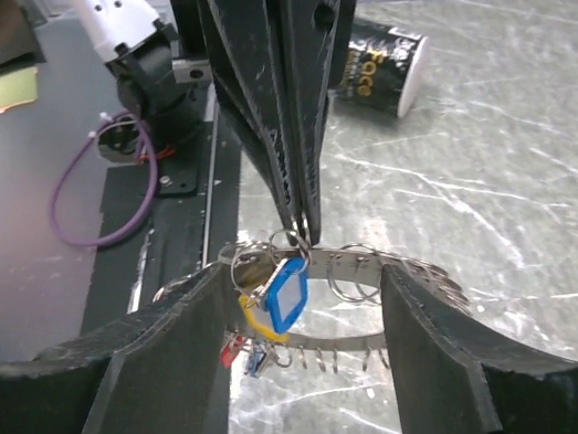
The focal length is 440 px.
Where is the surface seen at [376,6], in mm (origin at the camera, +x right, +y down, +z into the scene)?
(140, -340, 689)

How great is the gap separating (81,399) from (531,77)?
0.68 metres

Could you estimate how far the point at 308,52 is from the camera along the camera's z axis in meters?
0.14

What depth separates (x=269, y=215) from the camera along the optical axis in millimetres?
510

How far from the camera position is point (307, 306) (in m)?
0.45

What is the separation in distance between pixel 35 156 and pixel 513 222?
0.60 metres

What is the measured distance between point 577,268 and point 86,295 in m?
0.53

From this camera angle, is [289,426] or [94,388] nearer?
[94,388]

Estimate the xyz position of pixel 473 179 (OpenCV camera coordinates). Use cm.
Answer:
(22.3, -4.5, 51.1)

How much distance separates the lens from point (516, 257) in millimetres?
456

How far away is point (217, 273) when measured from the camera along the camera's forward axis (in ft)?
0.45

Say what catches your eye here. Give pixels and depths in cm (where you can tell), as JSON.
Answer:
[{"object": "keyring", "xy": [359, 262]}, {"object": "yellow key", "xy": [253, 319]}, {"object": "blue-headed key", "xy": [285, 297], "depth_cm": 17.2}, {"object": "red key", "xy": [227, 353]}]

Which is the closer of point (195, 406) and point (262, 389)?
point (195, 406)

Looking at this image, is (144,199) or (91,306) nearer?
(91,306)

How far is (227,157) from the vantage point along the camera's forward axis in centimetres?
55.9

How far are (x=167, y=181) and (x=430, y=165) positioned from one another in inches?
12.62

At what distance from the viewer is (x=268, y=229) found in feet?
1.64

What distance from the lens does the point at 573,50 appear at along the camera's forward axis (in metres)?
0.61
